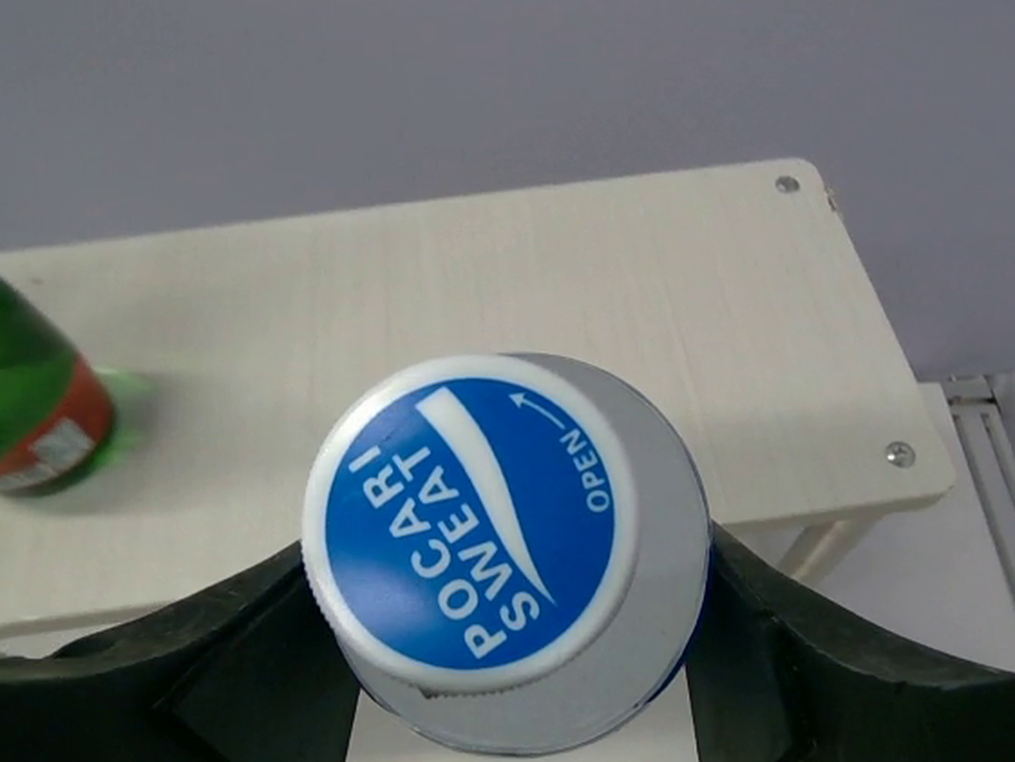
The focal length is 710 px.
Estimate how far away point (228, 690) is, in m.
0.079
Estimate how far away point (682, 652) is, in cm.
10.2
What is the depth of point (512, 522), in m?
0.085
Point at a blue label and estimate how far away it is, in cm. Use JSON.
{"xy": [471, 514], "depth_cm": 8.6}
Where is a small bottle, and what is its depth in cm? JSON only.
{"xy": [507, 534], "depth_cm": 8.5}
